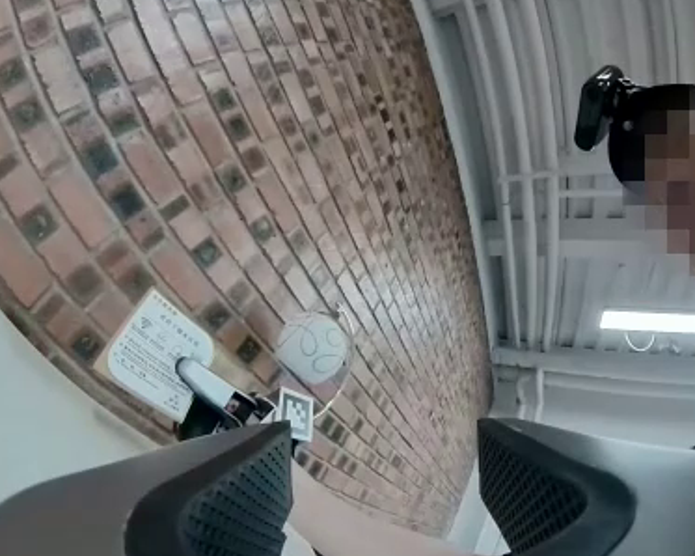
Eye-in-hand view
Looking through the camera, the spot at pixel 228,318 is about 52.2 centimetres away.
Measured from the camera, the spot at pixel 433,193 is 119.7 centimetres away.
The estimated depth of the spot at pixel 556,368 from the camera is 208.9 centimetres.
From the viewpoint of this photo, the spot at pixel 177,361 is 31.8 centimetres away.
